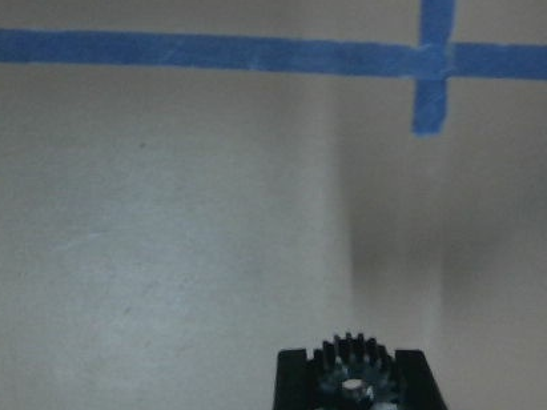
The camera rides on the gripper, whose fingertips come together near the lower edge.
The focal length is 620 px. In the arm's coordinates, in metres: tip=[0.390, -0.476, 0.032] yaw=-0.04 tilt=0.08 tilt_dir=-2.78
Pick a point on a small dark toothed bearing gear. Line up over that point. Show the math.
Small dark toothed bearing gear: at (352, 386)
Where the gripper would land: (351, 393)
Offset right in the image ≈ 0.001 m
Offset up in the image ≈ 0.007 m
Image right, in the arm's axes = (cos(yaw), sin(yaw)) = (cos(-0.04), sin(-0.04)) = (0.999, -0.040)
Image up, in the arm's axes = (-sin(yaw), cos(yaw)) = (0.040, 0.999)
Move = offset right · image right + offset up · image up = 0.001 · (0.999, -0.040) + 0.007 · (0.040, 0.999) = (0.001, 0.007) m
Target = tip + move = (0.390, -0.476) + (0.001, 0.007) = (0.391, -0.469) m
Distance to move = √(0.001² + 0.007²) = 0.007 m
Lined up before moving (within 0.02 m)? 0.007 < 0.02, so yes
